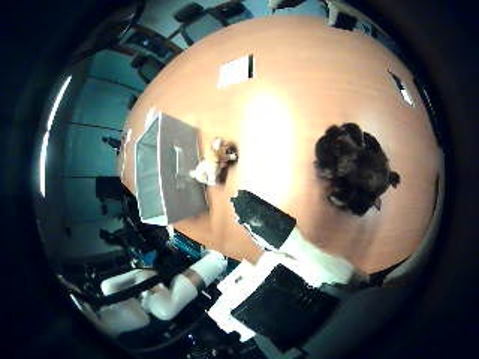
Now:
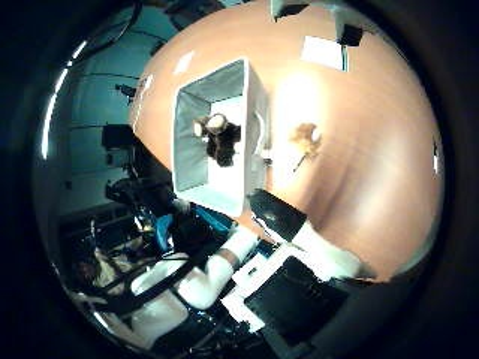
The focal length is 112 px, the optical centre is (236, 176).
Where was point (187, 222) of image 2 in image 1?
[172, 256]
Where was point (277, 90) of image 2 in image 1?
[202, 123]
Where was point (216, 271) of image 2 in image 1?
[179, 289]
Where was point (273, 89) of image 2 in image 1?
[200, 121]
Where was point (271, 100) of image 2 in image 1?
[199, 132]
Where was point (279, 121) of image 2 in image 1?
[206, 146]
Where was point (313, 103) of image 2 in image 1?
[226, 121]
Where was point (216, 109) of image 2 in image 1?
hidden
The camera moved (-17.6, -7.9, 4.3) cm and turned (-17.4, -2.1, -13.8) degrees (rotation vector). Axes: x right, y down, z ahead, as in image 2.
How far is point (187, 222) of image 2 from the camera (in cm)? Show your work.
Match in image 1: (172, 256)
Lens distortion: too large to triangulate
Depth ≈ 66.7 cm
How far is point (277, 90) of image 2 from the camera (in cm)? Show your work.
Match in image 1: (202, 123)
Lens distortion: too large to triangulate
Depth ≈ 27.6 cm
